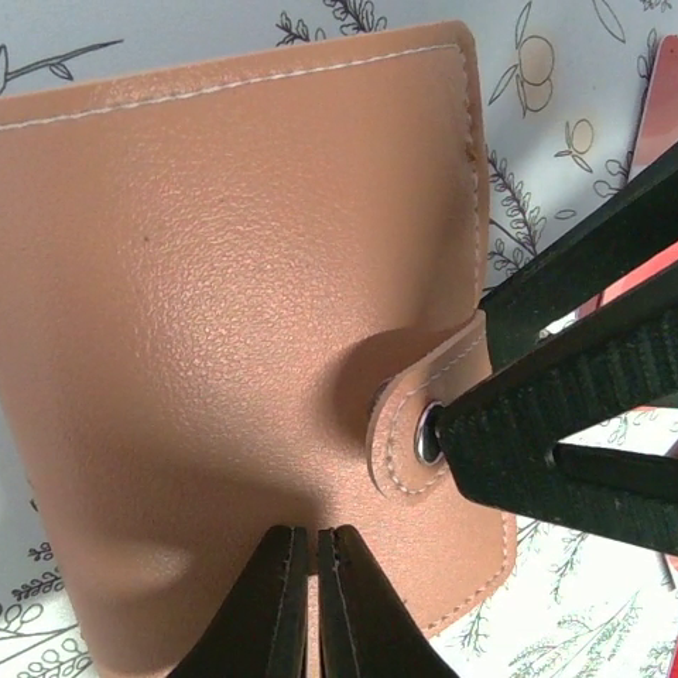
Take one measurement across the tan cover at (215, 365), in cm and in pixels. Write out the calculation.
Actual size ≈ 7.2 cm
Edges: (1, 402), (480, 320)
Size in pixels = sqrt((480 - 1)^2 + (402 - 320)^2) = 486 px
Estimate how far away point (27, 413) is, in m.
0.074
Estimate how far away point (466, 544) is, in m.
0.113
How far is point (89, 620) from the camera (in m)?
0.084
